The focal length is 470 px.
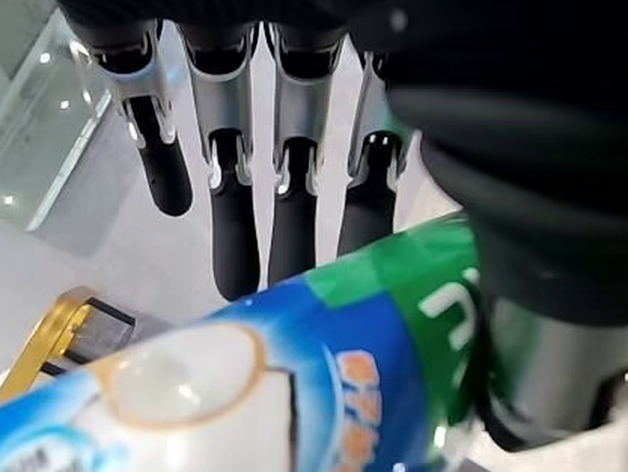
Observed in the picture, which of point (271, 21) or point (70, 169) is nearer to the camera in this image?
point (271, 21)

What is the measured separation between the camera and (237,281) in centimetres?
15.2

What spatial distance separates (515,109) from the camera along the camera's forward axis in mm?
55

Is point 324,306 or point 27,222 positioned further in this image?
point 27,222

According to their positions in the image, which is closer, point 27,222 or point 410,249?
point 410,249

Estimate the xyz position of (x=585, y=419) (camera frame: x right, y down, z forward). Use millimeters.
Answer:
(43, 30, 81)

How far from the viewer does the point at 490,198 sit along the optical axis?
6.3cm

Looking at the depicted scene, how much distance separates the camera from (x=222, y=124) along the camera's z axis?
15.2 cm

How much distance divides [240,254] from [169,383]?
0.094m

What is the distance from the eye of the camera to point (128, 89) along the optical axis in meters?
0.129

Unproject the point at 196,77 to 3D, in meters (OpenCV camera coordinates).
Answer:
(-0.037, -0.050, 0.144)

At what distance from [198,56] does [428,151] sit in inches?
3.61

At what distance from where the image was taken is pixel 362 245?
0.151 metres

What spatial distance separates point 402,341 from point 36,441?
1.97 inches

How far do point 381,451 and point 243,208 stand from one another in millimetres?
106

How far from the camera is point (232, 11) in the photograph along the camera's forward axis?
0.256 ft

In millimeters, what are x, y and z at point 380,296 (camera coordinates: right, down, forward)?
(10, 10, 77)

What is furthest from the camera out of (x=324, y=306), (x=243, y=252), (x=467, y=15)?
(x=243, y=252)

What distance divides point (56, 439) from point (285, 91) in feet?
0.362

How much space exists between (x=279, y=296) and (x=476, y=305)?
0.034 meters

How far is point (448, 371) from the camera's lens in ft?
0.251

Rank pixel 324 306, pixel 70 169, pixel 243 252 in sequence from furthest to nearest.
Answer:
pixel 70 169 → pixel 243 252 → pixel 324 306

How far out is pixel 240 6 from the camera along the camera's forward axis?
0.077m
